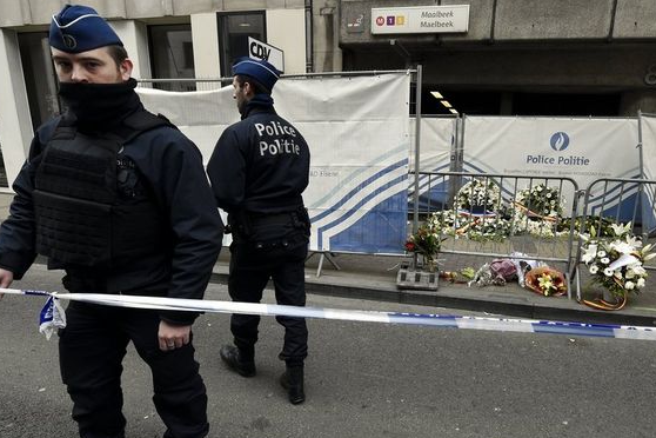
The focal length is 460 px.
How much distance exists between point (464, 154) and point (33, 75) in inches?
414

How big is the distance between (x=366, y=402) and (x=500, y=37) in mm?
8235

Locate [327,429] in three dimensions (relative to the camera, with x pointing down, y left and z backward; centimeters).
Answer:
(122, 0, -268)

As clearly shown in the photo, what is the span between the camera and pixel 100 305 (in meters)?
1.91

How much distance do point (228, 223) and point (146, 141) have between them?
119 centimetres

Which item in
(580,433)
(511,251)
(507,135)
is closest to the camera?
(580,433)

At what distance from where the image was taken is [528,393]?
118 inches

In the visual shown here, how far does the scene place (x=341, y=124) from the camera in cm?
491

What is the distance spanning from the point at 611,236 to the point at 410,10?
6.03 meters

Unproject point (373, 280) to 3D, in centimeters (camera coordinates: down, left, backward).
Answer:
(69, -50, -511)

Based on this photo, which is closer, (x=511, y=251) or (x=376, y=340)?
(x=376, y=340)

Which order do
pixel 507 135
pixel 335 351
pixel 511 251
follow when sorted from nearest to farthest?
pixel 335 351 < pixel 511 251 < pixel 507 135

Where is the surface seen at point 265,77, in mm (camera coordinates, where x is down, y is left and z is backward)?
(-865, 383, -2809)

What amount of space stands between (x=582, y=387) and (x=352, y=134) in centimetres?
310

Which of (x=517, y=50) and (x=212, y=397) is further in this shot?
(x=517, y=50)

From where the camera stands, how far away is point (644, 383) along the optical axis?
3123 mm

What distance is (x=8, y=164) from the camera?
11380 millimetres

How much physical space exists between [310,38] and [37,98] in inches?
289

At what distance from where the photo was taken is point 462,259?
235 inches

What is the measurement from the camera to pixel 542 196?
6.94 meters

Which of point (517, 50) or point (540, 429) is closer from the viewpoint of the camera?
point (540, 429)

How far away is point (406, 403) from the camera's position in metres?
2.92

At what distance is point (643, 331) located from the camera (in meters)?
2.05
